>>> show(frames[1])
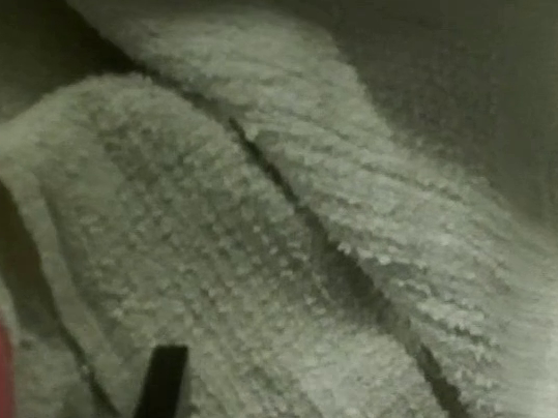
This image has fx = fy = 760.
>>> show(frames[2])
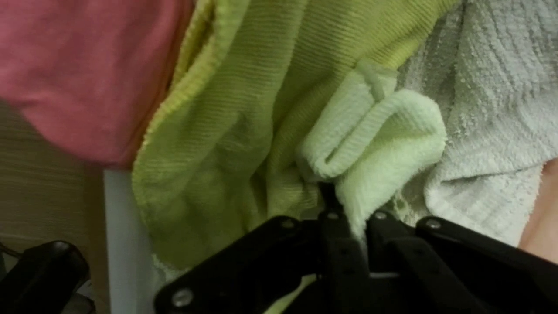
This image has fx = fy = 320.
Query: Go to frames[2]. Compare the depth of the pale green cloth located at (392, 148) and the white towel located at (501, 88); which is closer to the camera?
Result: The pale green cloth
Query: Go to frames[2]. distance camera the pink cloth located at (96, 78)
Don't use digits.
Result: One hundred six millimetres
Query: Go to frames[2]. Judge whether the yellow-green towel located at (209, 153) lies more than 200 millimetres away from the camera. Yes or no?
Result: No
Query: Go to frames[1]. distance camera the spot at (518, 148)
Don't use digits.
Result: One hundred fifty-nine millimetres
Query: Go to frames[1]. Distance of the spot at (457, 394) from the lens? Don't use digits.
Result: One hundred fifty-two millimetres
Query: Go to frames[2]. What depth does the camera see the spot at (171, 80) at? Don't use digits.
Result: One hundred thirteen millimetres
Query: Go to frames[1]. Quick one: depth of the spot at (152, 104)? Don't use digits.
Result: One hundred forty-two millimetres
